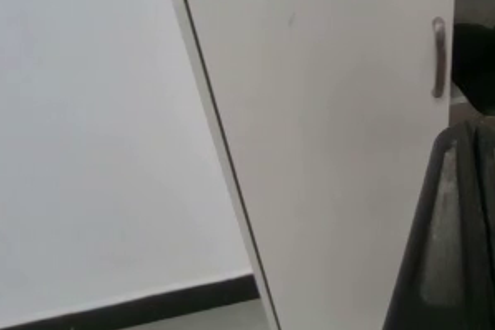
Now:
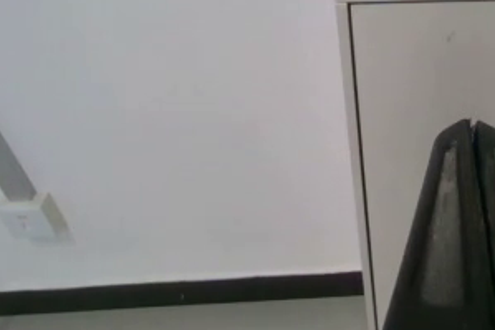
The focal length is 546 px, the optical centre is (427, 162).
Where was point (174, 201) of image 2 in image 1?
[46, 229]
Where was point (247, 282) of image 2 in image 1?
[142, 303]
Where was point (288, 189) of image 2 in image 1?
[171, 199]
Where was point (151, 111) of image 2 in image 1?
[3, 136]
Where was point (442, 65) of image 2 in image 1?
[289, 48]
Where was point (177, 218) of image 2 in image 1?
[53, 246]
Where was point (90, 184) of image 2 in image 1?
out of view
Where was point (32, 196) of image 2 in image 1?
out of view
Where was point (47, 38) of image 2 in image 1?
out of view
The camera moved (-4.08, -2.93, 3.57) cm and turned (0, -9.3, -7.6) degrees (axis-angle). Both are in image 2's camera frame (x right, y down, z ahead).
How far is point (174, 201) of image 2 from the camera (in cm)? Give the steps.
Match in image 1: (46, 229)
Lens distortion: small
Without the rotation = (46, 229) rotated by (0, 9.3, 7.6) degrees = (160, 182)
Disparity in y = 182 - 201 = -19 px
Pixels from centre = 182 - 162 = 20 px
Depth = (focal length * move down - pixels from centre * move ahead) / disparity = (546 * (-2.93) - 20 * 3.57) / (-19) = (-1599.78 - 71.4) / (-19) = -1671.18 / (-19) = 88.0 cm
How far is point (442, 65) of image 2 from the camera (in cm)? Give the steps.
Match in image 1: (289, 48)
Lens distortion: small
Without the rotation = (289, 48) rotated by (0, 9.3, 7.6) degrees = (396, 40)
Disparity in x = 396 - 442 = -46 px
Pixels from centre = 396 - 427 = -31 px
Depth = (focal length * move right - pixels from centre * move ahead) / disparity = (546 * (-4.08) - (-31) * 3.57) / (-46) = (-2227.68 - (-110.67)) / (-46) = -2117.01 / (-46) = 46.0 cm
